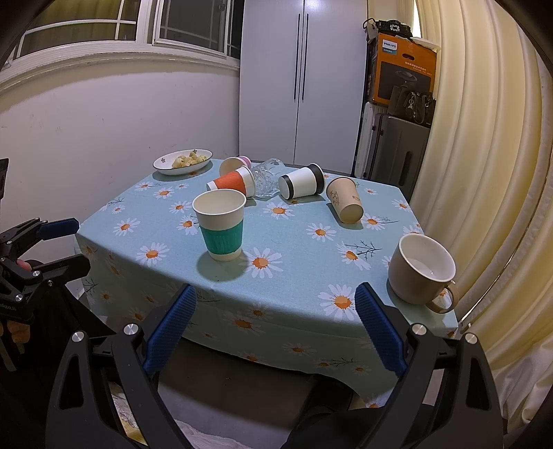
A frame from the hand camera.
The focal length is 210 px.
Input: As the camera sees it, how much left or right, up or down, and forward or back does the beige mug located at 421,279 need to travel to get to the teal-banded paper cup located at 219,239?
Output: left by 25.5 cm / up by 4.9 cm / forward by 7.5 cm
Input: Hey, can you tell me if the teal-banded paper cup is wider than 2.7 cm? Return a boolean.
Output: true
